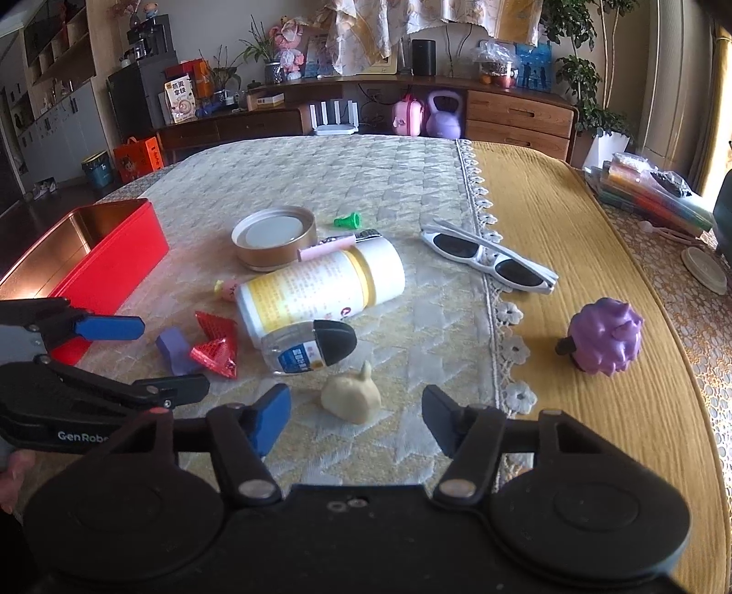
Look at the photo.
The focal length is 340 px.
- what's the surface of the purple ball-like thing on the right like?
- it's covered in rounded bumps all over.
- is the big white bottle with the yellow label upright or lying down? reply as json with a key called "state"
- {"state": "lying down"}
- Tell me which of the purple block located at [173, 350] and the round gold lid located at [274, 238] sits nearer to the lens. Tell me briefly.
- The purple block is in front.
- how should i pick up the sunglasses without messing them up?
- grip them gently by the frame and keep the jaws off the lenses so they don't get scratched.
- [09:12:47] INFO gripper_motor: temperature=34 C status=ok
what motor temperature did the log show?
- 34 c
